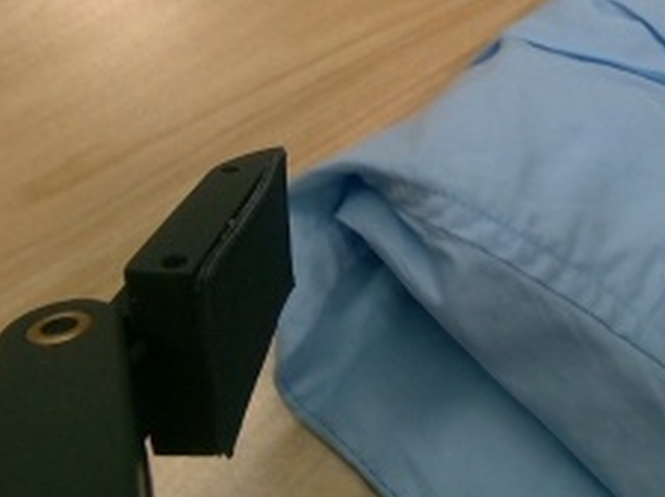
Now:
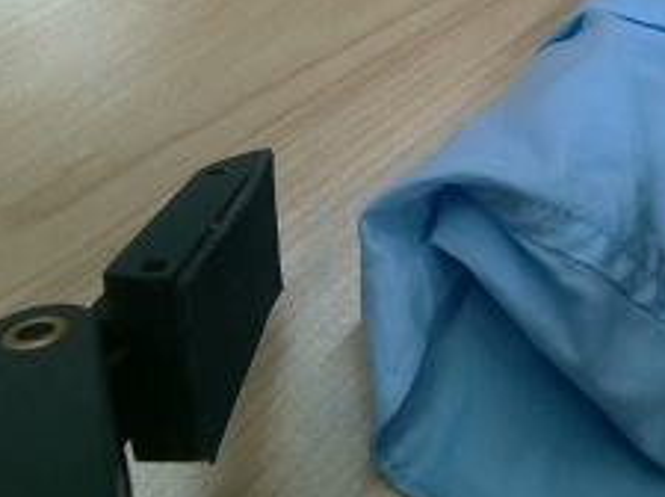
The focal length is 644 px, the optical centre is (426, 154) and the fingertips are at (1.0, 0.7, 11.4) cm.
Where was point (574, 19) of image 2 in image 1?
[493, 44]
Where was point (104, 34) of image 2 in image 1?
[113, 49]
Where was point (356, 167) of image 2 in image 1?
[300, 165]
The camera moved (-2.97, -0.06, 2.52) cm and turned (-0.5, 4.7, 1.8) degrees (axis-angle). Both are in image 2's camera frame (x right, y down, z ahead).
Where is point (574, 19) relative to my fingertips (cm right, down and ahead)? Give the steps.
In image 1: (493, 44)
Lens distortion: small
Corrected for the turn = (493, 44) rotated by (0.5, -4.7, -1.8) degrees = (436, 38)
Shift in x = 436 − 574 = -138 px
Pixels from centre = 436 − 426 = 10 px
Depth = (focal length × move right − pixels from centre × move ahead) ÷ shift = (644 × (-2.97) − 10 × 2.52) ÷ (-138) = (-1912.68 − 25.2) ÷ (-138) = -1937.88 ÷ (-138) = 14.0 cm
Right of the camera = (x − centre x) × depth ÷ focal length = (574 − 426) × 14.0 ÷ 644 = 3.2 cm
Down from the camera = (y − centre y) × depth ÷ focal length = (19 − 154) × 14.0 ÷ 644 = -2.9 cm
From the fingertips = (right, down, depth) − fingertips = (3.2, -2.9, 14.0) − (1.0, 0.7, 11.4) = (2.2, -3.6, 2.6) cm
Between the fingers? no
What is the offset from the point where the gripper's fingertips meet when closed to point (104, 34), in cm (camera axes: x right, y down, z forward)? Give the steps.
In image 1: (113, 49)
Lens distortion: small
Corrected for the turn = (113, 49) rotated by (0.5, -4.7, -1.8) degrees = (41, 50)
Shift in x = 41 − 104 = -63 px
Pixels from centre = 41 − 426 = -385 px
Depth = (focal length × move right − pixels from centre × move ahead) ÷ shift = (644 × (-2.97) − (-385) × 2.52) ÷ (-63) = (-1912.68 − (-970.2)) ÷ (-63) = -942.48 ÷ (-63) = 15.0 cm
Right of the camera = (x − centre x) × depth ÷ focal length = (104 − 426) × 15.0 ÷ 644 = -7.5 cm
Down from the camera = (y − centre y) × depth ÷ focal length = (34 − 154) × 15.0 ÷ 644 = -2.8 cm
From the fingertips = (right, down, depth) − fingertips = (-7.5, -2.8, 15.0) − (1.0, 0.7, 11.4) = (-8.5, -3.5, 3.6) cm
Between the fingers? no
